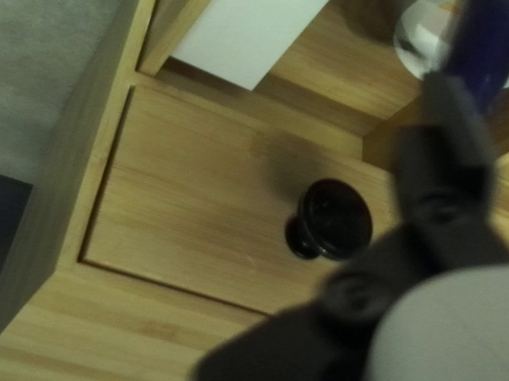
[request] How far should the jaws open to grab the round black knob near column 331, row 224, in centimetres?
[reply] 3.0
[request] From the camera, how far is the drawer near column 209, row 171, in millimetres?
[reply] 259
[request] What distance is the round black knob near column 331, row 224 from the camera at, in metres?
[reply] 0.246
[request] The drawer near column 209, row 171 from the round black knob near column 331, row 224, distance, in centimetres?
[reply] 4.9
